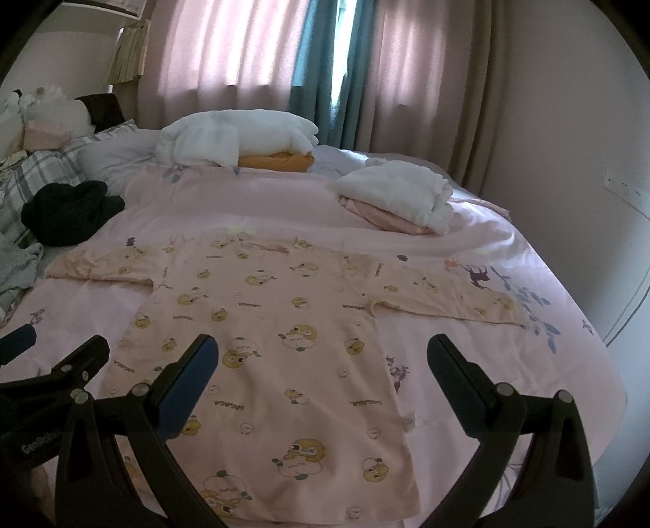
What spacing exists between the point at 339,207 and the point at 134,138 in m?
0.93

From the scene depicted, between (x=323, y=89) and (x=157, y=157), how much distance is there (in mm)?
951

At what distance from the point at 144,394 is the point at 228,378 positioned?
238 millimetres

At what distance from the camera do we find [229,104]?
1196mm

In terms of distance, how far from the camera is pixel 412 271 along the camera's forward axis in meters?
0.52

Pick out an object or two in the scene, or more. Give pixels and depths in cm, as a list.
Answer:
- printed shirt [268, 345]: 31.7 cm

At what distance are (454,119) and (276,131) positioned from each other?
3.783 feet

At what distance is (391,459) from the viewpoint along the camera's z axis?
20.5 cm

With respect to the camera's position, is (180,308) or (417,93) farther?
(417,93)

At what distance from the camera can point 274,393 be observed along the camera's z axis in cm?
26.2

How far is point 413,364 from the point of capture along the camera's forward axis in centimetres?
33.2

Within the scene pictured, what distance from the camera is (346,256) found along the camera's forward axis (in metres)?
0.52

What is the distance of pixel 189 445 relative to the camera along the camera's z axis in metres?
0.20

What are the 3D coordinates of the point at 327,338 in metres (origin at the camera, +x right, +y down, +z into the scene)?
(0.003, 0.106, 0.358)

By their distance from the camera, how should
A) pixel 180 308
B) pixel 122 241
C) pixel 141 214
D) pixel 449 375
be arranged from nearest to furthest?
pixel 449 375, pixel 180 308, pixel 122 241, pixel 141 214

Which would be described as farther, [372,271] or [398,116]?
[398,116]

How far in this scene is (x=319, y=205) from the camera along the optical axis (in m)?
0.65

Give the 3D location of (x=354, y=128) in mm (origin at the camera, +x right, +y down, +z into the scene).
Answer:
(164, -780, 1254)
